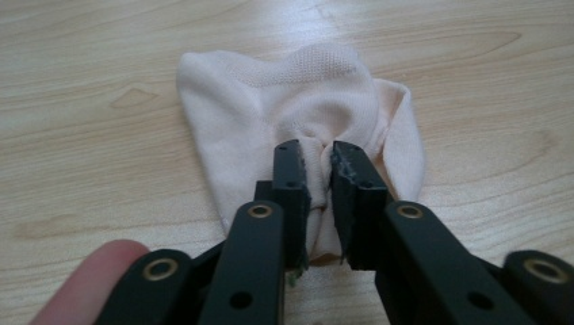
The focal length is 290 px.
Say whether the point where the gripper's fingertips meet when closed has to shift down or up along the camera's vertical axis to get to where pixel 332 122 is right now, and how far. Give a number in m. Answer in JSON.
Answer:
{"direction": "up", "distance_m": 0.022}

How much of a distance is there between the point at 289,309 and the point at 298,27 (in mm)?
139

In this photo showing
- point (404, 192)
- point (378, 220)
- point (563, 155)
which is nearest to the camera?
point (378, 220)

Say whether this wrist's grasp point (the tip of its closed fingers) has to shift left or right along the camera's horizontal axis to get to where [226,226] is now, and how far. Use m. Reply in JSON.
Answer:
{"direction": "left", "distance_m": 0.029}

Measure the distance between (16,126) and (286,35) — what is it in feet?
0.44

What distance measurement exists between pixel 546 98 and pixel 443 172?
2.70 inches

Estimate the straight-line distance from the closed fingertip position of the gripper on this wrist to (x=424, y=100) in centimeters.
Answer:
6.8

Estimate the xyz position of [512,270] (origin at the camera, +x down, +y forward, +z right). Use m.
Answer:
(0.020, 0.055, 0.043)

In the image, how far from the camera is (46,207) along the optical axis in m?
0.11

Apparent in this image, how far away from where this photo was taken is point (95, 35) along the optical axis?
162 millimetres

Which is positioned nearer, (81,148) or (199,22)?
(81,148)

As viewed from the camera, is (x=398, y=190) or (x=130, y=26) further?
(x=130, y=26)

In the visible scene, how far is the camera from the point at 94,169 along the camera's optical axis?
12.1 cm

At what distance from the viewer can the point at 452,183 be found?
11.5cm

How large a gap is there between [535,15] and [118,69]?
227 millimetres

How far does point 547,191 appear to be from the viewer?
0.369 ft

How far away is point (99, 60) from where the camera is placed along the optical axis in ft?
0.50

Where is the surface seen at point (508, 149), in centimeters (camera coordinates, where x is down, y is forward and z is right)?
(-0.5, 12.2, 9.2)

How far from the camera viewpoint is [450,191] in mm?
113

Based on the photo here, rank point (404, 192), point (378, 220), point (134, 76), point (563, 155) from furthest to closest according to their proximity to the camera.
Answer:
point (134, 76) > point (563, 155) > point (404, 192) > point (378, 220)

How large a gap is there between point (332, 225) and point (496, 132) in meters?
0.09

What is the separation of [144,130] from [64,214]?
0.04m

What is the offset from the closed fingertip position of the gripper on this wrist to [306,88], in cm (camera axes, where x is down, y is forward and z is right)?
(-3.7, 0.3, -0.2)

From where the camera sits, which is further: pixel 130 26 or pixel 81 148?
pixel 130 26

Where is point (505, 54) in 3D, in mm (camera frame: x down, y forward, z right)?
(-55, 148, 111)

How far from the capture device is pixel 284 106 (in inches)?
4.48

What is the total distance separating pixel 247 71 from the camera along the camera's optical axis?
0.12 metres
